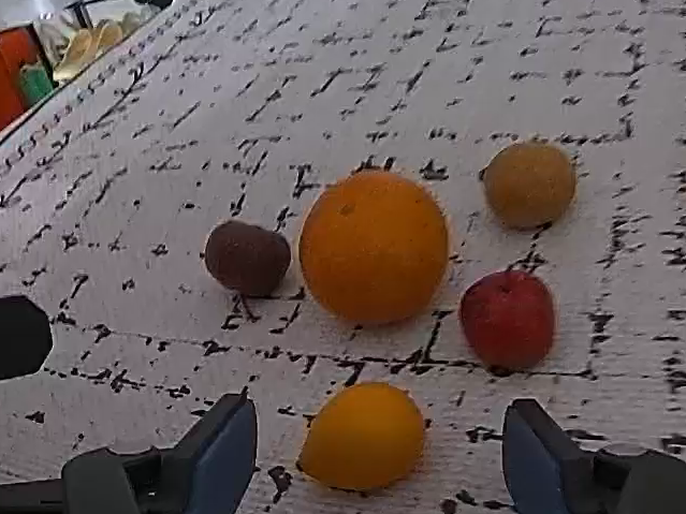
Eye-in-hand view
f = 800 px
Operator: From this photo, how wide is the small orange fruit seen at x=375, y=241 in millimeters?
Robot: Approximately 39 mm.
